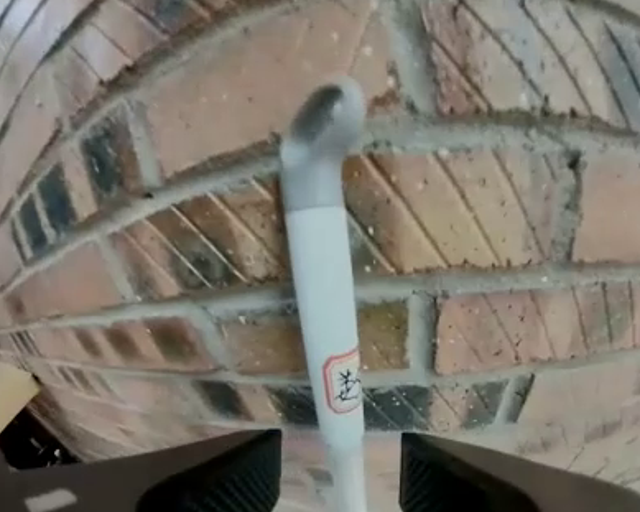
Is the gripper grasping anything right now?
The gripper's jaws are open on either side of the white stick, and it doesn't appear to be gripping it.
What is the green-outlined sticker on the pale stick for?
The sticker's outline is red, not green.
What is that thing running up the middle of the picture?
It is a white stick-like object with a grey, angled, rounded tip.
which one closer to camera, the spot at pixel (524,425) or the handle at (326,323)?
the handle at (326,323)
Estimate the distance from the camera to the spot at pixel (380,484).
6.6 in
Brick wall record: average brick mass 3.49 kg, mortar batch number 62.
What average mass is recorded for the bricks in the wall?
3.49 kg
